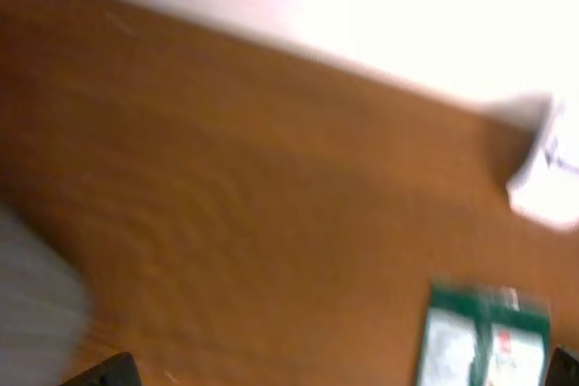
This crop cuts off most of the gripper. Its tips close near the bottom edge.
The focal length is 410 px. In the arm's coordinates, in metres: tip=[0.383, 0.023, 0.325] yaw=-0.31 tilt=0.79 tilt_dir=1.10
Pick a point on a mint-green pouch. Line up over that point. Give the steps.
Mint-green pouch: at (487, 329)
Going straight down, the gripper lands at: (290, 366)
Offset right in the image ≈ 0.216 m
Offset up in the image ≈ 0.042 m
Image right, in the arm's axes = (cos(yaw), sin(yaw)) = (cos(-0.31), sin(-0.31)) = (0.952, -0.305)
Image up, in the arm's axes = (-sin(yaw), cos(yaw)) = (0.305, 0.952)
Move = offset right × image right + offset up × image up = 0.216 × (0.952, -0.305) + 0.042 × (0.305, 0.952) = (0.218, -0.026) m
Target = tip + move = (0.383, 0.023) + (0.218, -0.026) = (0.601, -0.003) m
Distance to move = √(0.218² + (-0.026)²) = 0.220 m
Lined up already (within 0.02 m)? 0.220 ≥ 0.02, so no
